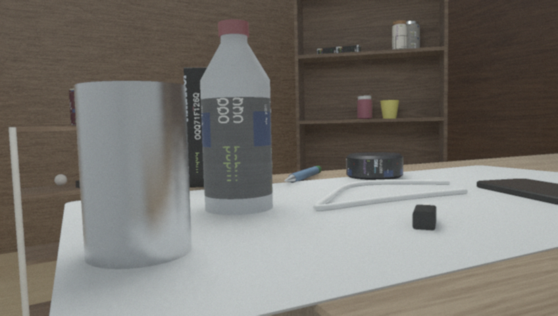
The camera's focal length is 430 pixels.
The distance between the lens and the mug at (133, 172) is 10.0 in.
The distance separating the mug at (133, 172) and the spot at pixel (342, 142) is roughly 75.6 in.
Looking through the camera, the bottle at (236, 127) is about 15.6 in away.
